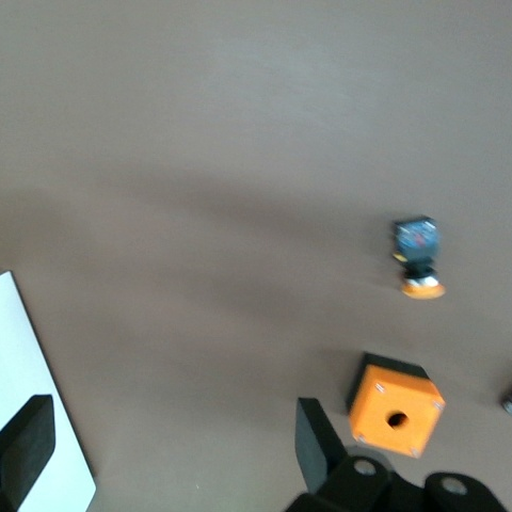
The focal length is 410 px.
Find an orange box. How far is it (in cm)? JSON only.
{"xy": [396, 408], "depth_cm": 43.5}
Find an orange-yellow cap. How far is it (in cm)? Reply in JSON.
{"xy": [422, 290], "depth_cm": 42.7}
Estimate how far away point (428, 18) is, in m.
0.381
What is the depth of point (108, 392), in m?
0.564
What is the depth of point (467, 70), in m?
0.388
